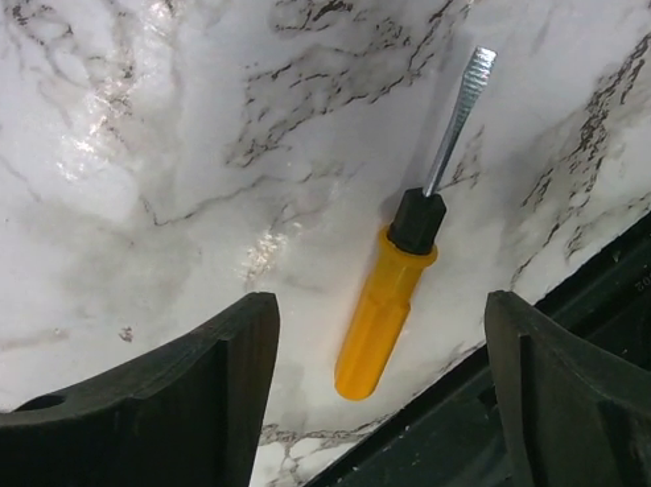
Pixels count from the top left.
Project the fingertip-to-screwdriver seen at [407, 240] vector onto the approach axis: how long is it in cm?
1.7 cm along the approach axis.

